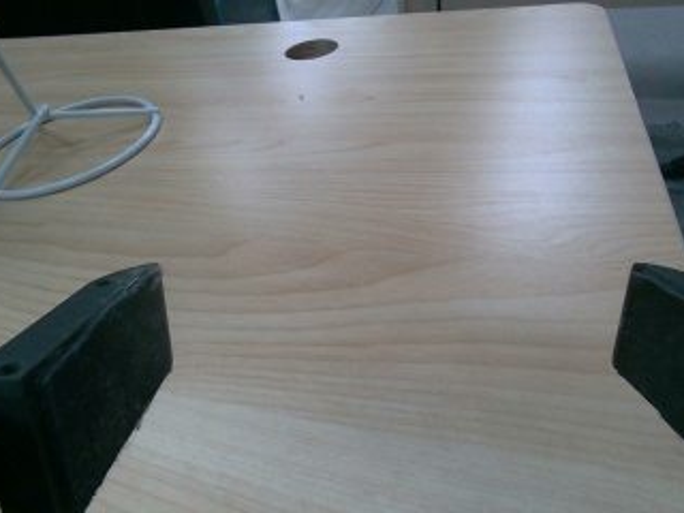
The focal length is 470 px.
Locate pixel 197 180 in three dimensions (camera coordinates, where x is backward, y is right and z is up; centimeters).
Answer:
(-28.9, -8.9, 4.7)

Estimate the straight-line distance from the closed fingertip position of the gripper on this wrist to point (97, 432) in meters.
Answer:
0.068

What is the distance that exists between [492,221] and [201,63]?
341mm

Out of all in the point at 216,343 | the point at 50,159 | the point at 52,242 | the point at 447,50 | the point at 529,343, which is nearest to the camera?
the point at 529,343

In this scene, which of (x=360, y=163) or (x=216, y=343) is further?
(x=360, y=163)

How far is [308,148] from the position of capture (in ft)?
0.971

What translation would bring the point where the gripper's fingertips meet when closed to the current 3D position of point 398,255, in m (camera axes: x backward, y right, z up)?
(-0.104, 0.015, 0.007)

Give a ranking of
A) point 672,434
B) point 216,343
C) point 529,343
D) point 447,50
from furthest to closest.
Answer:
point 447,50 → point 216,343 → point 529,343 → point 672,434

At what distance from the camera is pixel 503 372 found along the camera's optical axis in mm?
165

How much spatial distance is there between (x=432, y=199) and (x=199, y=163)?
0.509 feet

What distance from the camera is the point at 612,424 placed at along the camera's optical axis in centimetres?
14.6

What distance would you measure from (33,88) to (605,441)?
54.5cm

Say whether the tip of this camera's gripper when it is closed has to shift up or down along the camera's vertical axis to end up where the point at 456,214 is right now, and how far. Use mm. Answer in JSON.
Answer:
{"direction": "up", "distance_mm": 27}

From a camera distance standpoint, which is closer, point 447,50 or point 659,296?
point 659,296

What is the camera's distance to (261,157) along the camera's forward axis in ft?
0.975

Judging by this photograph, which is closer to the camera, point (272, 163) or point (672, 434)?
point (672, 434)

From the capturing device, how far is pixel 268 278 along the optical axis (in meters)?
0.217

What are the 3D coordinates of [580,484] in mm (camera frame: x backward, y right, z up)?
(-136, 71, -68)

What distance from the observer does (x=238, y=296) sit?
0.698 feet

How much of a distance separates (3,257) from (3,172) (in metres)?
0.081

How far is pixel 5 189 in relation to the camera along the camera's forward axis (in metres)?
0.318

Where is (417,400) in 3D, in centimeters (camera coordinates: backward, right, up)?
(-16.3, 2.7, -5.1)

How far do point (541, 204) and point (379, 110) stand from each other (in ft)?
0.461

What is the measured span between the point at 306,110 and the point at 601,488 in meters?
0.285

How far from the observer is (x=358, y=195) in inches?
9.99

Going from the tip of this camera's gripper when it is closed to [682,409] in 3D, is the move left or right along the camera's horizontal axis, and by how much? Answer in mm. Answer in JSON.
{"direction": "right", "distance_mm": 45}

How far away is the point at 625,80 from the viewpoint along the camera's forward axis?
0.298 meters
